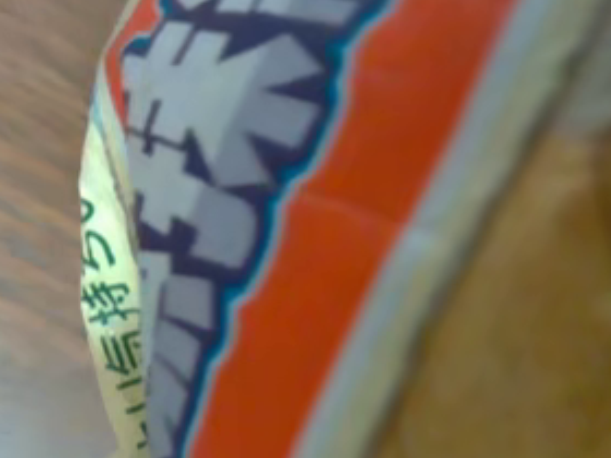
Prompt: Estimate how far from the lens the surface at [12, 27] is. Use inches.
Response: The camera is 9.6 in from the surface at [12, 27].

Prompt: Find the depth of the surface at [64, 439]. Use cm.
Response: About 23.8 cm from the camera.

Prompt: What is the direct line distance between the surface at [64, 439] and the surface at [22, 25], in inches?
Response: The distance is about 5.6 in.

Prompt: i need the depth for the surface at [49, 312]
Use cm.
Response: That's 24.0 cm.

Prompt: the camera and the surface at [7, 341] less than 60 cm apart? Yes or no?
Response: yes

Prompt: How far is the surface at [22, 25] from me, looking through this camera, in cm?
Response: The depth is 24.5 cm.

